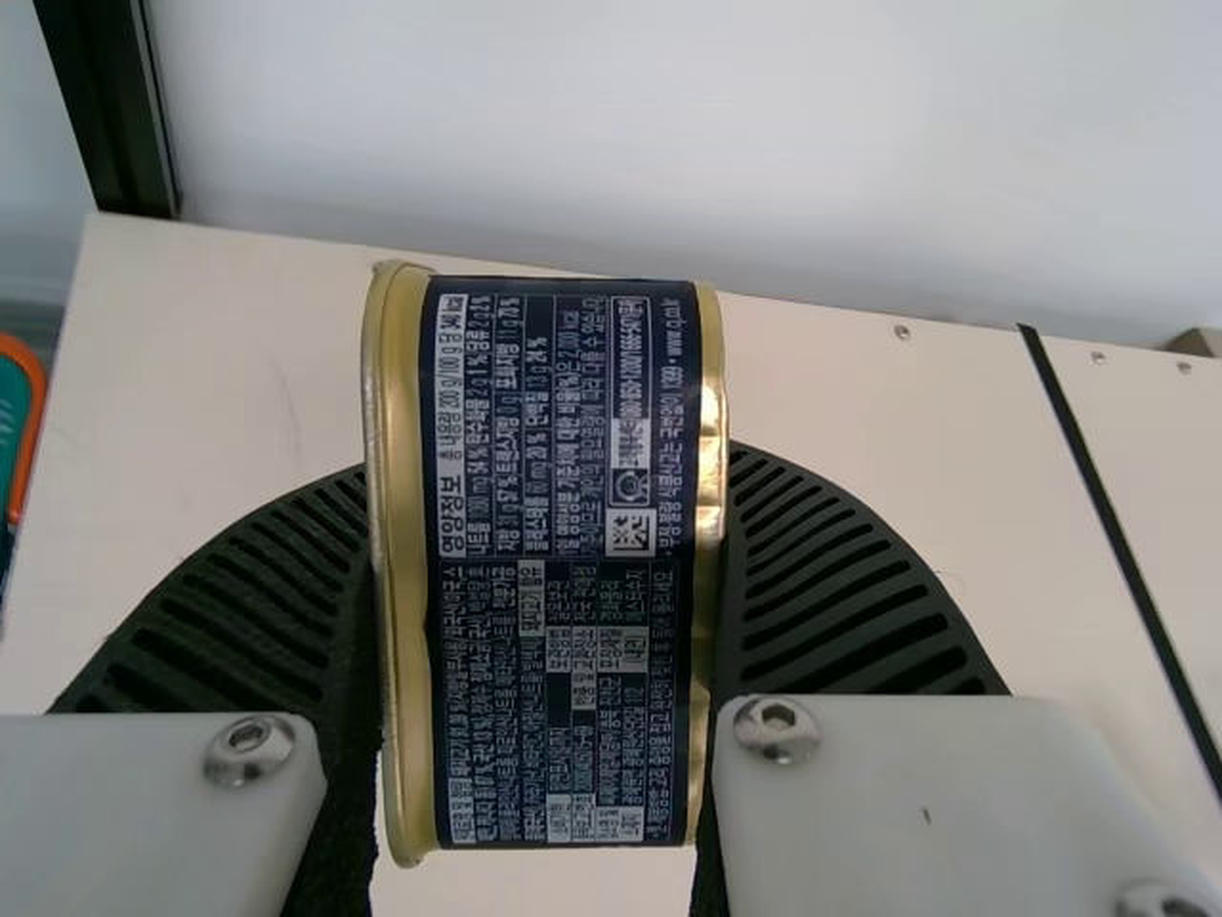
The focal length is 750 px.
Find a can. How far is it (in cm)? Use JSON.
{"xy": [564, 575], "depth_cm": 10.1}
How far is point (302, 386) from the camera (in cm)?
44.8
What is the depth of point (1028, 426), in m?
0.66
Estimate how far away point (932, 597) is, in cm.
9.1
